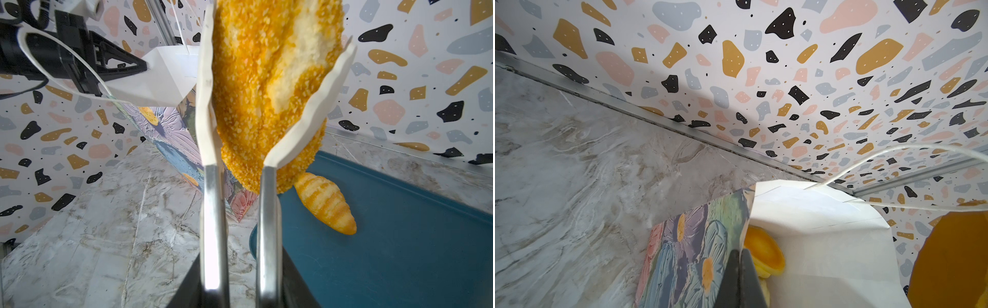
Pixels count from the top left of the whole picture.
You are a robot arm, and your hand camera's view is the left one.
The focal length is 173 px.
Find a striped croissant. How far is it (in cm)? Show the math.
Location: (324, 203)
Edges: (314, 216), (340, 191)
Size in pixels = sqrt((340 - 314)**2 + (216 - 191)**2) = 36 px
Actual size ~ 6.2 cm
Distance from the camera = focal length * actual size / size in pixels = 173 * 6.2 / 36 = 29.8 cm
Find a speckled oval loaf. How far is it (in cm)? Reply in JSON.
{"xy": [266, 79], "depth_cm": 9.3}
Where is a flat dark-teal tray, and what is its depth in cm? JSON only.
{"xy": [400, 239], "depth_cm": 27.6}
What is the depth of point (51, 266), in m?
0.39
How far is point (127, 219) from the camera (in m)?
0.43
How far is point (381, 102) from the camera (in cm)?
38.2
